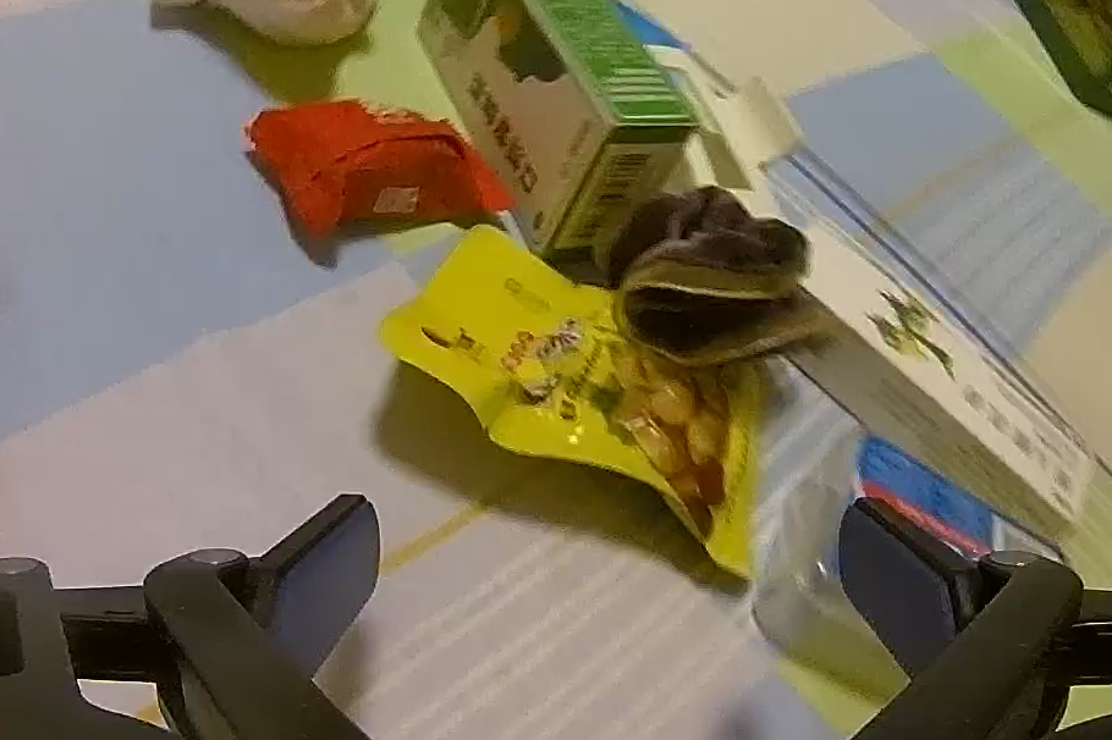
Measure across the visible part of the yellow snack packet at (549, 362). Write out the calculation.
Real size ≈ 9.1 cm
Opposite edges: (422, 292), (752, 475)
Size in the image = √((752 − 422)² + (475 − 292)²) = 377 px
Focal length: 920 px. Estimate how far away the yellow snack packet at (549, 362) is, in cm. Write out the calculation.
Distance from the camera = focal length × real size ÷ size in the image = 920 × 9.1 ÷ 377 = 22.2 cm
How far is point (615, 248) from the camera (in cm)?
24.7
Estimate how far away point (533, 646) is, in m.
0.181
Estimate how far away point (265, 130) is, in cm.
23.6
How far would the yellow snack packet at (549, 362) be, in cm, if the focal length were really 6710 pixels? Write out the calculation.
Distance from the camera = focal length × real size ÷ size in the image = 6710 × 9.1 ÷ 377 = 162.0 cm
